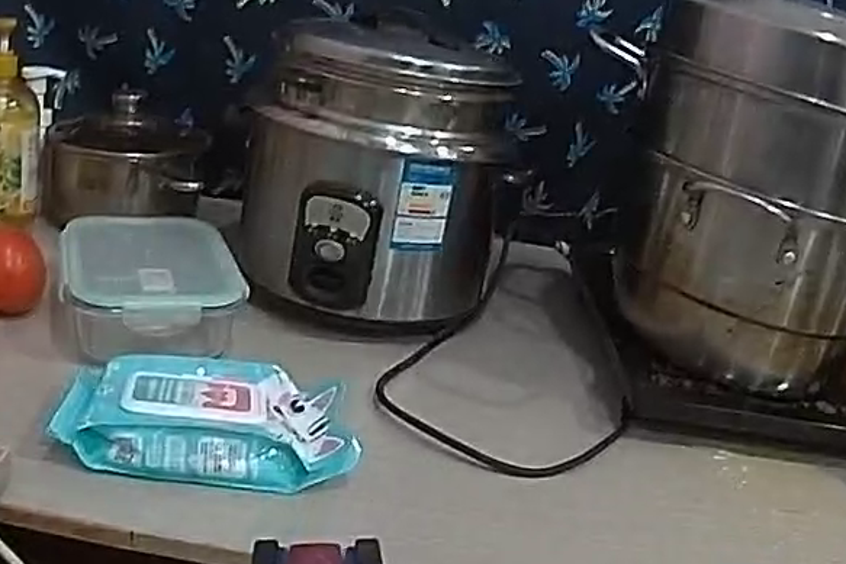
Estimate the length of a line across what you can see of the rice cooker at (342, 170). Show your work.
True size: about 24.0 cm
Opposite edges: (249, 159), (511, 190)
Apparent size = sqrt((511 - 249)^2 + (190 - 159)^2) = 264 px
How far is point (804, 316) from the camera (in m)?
0.656
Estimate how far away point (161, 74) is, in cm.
104.2
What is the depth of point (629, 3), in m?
0.917
